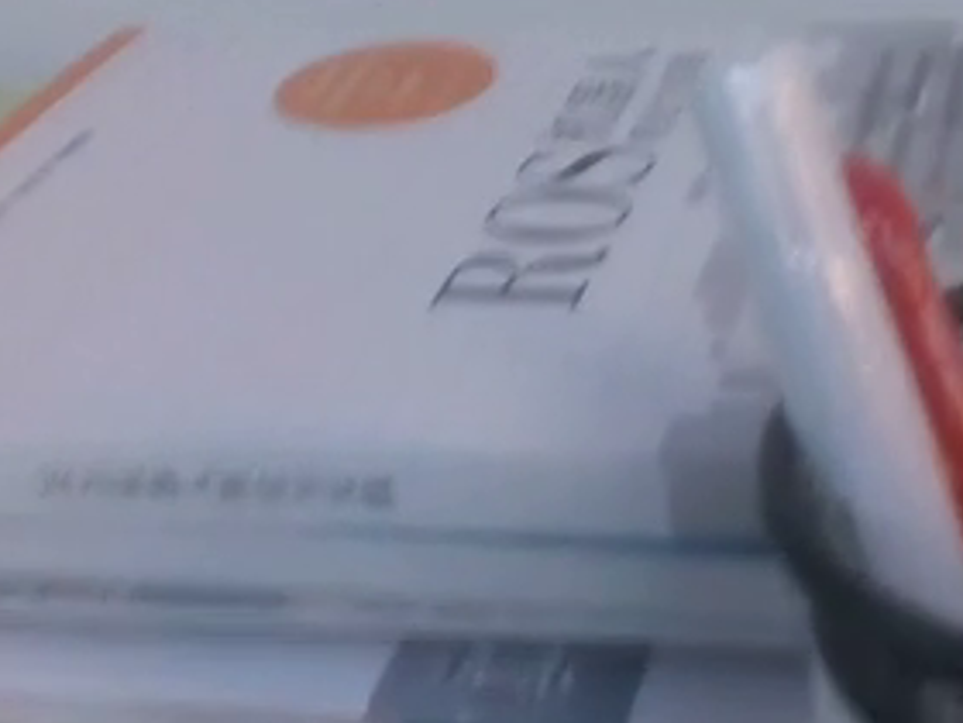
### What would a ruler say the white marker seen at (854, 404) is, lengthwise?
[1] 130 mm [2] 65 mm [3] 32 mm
[2] 65 mm

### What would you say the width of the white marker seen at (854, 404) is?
14 mm.

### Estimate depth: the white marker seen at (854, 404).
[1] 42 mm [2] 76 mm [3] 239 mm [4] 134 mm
[3] 239 mm

